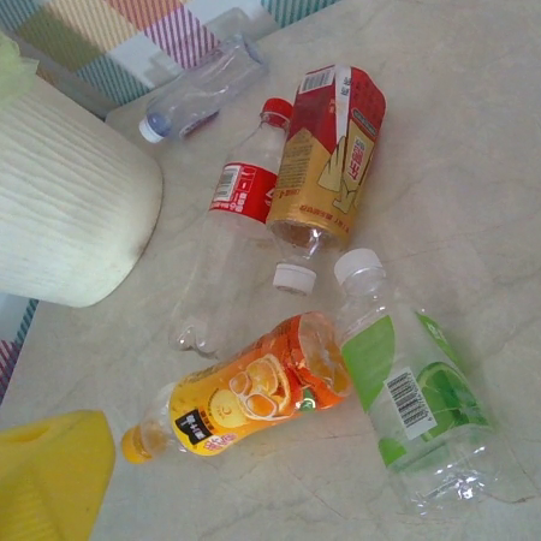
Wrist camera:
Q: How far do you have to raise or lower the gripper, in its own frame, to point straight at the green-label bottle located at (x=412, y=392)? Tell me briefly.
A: The gripper should go 0.101 meters down.
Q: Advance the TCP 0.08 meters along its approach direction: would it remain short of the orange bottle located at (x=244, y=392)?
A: yep
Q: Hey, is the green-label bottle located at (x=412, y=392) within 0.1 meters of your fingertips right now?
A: nope
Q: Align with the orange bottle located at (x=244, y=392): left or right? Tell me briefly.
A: For the orange bottle located at (x=244, y=392), it's left.
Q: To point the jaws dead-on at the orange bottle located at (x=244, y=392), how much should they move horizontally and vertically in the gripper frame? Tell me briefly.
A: It's 0.064 meters left and 0.145 meters down.
